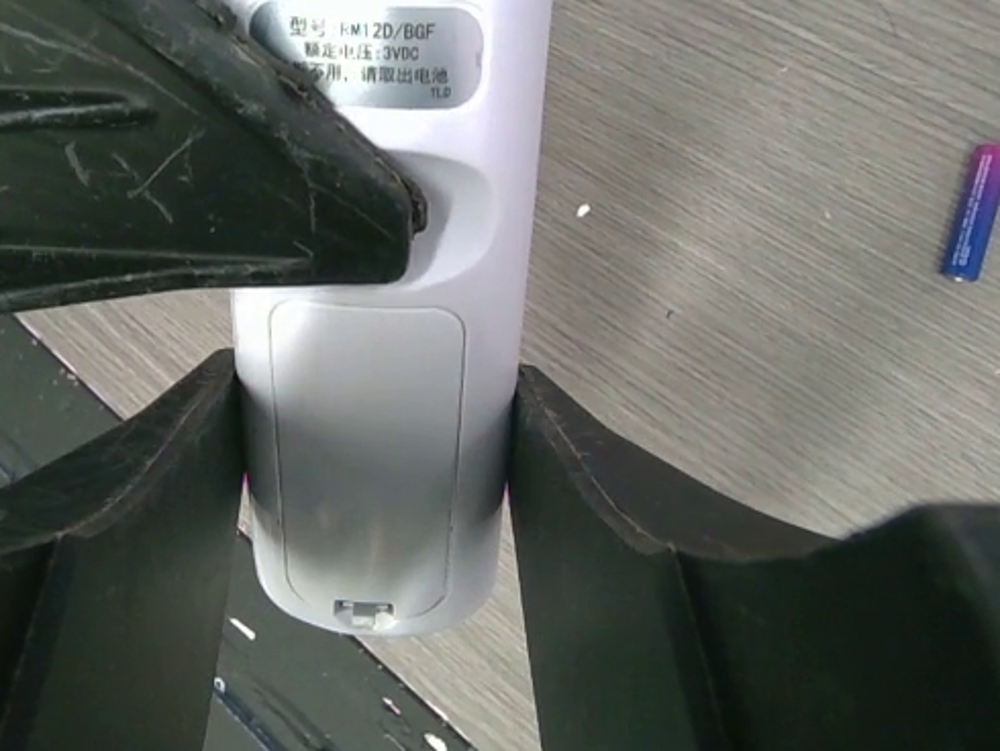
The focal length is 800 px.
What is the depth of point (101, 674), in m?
0.069
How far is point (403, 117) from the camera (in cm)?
9.6
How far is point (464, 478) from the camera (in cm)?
12.1
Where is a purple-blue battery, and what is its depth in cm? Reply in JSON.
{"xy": [988, 170], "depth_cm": 24.4}
